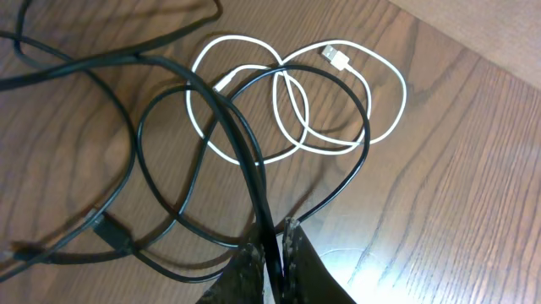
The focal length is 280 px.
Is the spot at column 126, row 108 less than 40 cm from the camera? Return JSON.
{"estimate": true}
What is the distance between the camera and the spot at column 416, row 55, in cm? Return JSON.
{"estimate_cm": 28.6}
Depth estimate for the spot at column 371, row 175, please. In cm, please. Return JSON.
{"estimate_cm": 26.4}
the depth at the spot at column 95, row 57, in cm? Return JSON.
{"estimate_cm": 23.7}
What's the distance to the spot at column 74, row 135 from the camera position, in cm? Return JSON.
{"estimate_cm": 22.9}
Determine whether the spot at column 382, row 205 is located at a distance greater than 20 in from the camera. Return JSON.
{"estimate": false}
